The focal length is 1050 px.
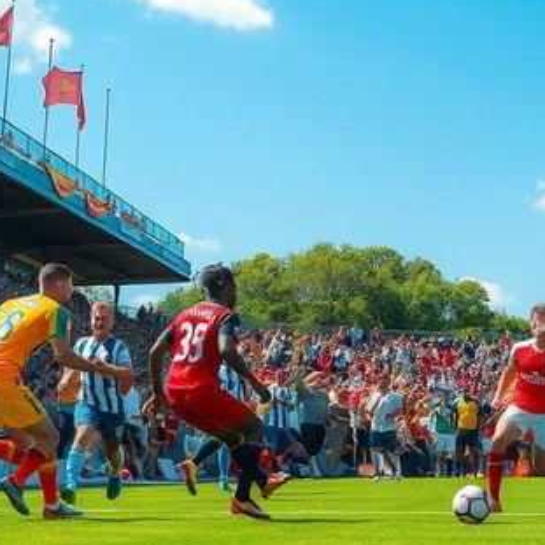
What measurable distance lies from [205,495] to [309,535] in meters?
9.21

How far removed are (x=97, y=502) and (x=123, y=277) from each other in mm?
42472

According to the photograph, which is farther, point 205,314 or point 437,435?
point 437,435

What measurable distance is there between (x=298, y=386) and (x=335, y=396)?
8.60 feet

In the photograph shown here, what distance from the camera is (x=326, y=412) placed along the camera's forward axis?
24.9 metres

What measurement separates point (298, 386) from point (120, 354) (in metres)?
13.4

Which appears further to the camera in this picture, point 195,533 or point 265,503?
point 265,503

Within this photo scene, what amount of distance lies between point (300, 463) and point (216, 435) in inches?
617

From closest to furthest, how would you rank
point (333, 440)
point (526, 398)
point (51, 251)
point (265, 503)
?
1. point (526, 398)
2. point (265, 503)
3. point (333, 440)
4. point (51, 251)

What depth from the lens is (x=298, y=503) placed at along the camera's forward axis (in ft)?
46.6

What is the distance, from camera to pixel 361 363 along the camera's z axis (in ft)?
134

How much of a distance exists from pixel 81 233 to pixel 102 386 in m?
35.9

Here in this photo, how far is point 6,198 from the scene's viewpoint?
136ft

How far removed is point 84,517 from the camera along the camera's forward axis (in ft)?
37.4

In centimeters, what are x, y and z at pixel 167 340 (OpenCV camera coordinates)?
(-94, 61, 975)

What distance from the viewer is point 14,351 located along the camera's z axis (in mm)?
10232

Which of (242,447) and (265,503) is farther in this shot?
(265,503)

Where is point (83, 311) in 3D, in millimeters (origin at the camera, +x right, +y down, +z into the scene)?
(-8179, 1611, 47017)

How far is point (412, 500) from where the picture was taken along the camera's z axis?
15124mm

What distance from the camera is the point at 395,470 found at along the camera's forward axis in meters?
27.3

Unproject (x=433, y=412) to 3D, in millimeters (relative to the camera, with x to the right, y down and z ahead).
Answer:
(4344, 3744, 28553)

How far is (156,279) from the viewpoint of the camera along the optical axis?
57502 millimetres

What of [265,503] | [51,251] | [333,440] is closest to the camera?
[265,503]
